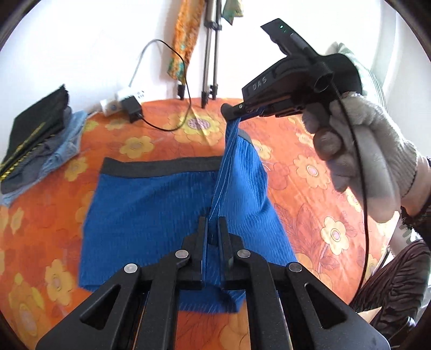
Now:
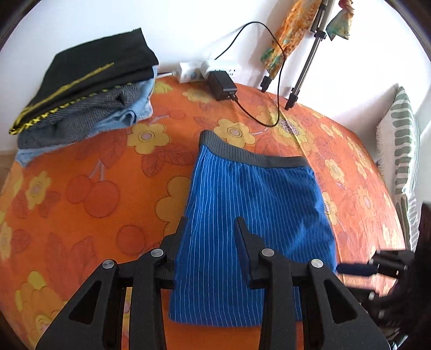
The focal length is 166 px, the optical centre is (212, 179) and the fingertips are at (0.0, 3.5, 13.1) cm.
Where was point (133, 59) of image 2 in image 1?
[52, 116]
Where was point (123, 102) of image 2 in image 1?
[50, 150]
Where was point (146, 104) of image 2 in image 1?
[69, 145]
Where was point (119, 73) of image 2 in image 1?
[45, 129]
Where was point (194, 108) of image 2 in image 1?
[109, 135]
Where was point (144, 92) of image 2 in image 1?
[65, 137]
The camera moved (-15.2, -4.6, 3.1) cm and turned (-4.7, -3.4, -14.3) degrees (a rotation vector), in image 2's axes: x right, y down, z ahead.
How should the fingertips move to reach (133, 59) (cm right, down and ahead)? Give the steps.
In image 1: (52, 116)
Lens distortion: too large to triangulate
Depth by eye ~ 15.5 cm
Right of the camera ~ -10.2 cm
Down from the camera ~ -15.4 cm
Offset = (right, down, depth) - fingertips = (-10.2, -15.4, 15.5) - (0.0, 3.5, 13.1) = (-10.2, -18.9, 2.4) cm
If I closed now, would that point be between the fingertips? no
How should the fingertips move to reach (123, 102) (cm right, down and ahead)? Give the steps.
In image 1: (50, 150)
Lens distortion: too large to triangulate
Depth by eye ~ 16.3 cm
Right of the camera ~ -10.7 cm
Down from the camera ~ -9.1 cm
Offset = (right, down, depth) - fingertips = (-10.7, -9.1, 16.3) - (0.0, 3.5, 13.1) = (-10.7, -12.6, 3.2) cm
If I closed now, would that point be between the fingertips? no
